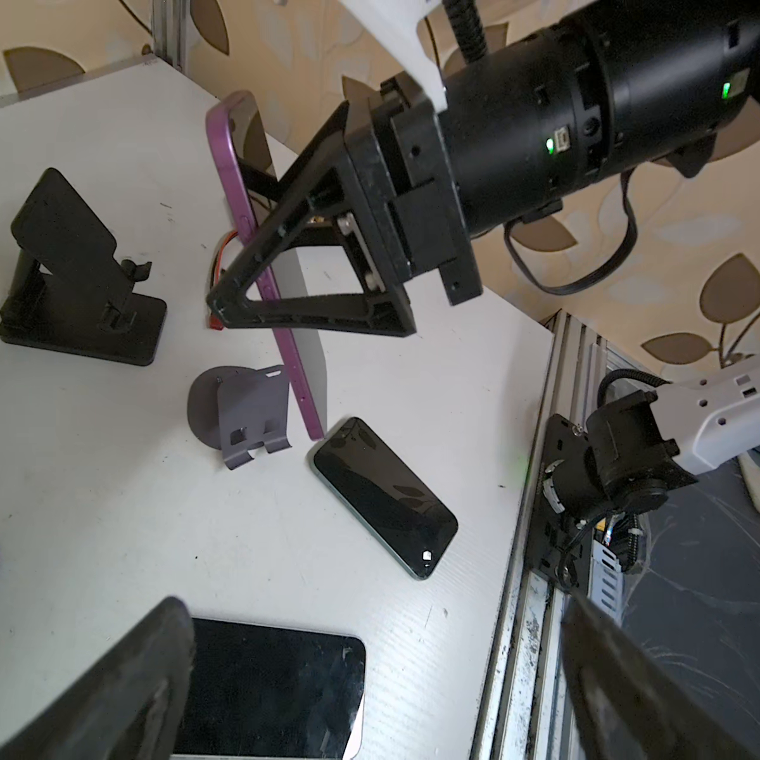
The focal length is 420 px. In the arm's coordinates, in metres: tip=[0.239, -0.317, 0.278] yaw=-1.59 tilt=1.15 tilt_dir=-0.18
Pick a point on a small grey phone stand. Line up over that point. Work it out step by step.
Small grey phone stand: pixel (240, 411)
Going straight down, the gripper lands at: (241, 696)
Error right in the image ~ -0.037 m
Error up in the image ~ 0.170 m
Image right, in the arm's axes = (cos(yaw), sin(yaw)) = (cos(-1.59), sin(-1.59)) = (-0.019, -1.000)
Image up, in the arm's axes = (-sin(yaw), cos(yaw)) = (1.000, -0.019)
Move = error right * image right + error up * image up = -0.037 * (-0.019, -1.000) + 0.170 * (1.000, -0.019) = (0.171, 0.034) m
Target = tip + move = (0.239, -0.317) + (0.171, 0.034) = (0.410, -0.283) m
Distance to move = sqrt(0.171**2 + 0.034**2) = 0.174 m
Already lined up (within 0.02 m)? 0.174 >= 0.02, so no
